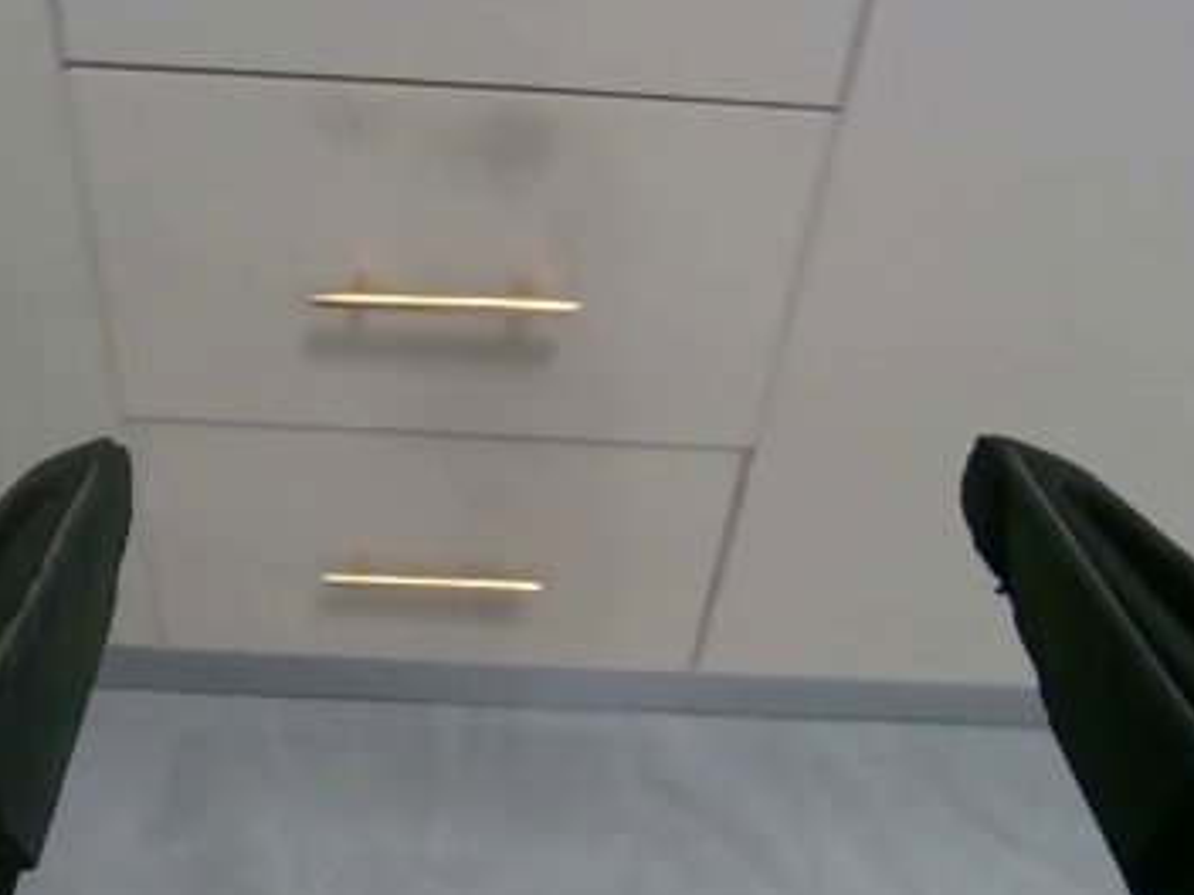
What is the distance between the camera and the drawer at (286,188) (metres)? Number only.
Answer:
0.585
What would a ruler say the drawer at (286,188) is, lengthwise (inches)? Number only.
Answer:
14.9
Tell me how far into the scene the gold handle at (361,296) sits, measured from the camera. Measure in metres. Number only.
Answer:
0.613
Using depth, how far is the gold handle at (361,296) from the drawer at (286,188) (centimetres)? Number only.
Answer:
7.0
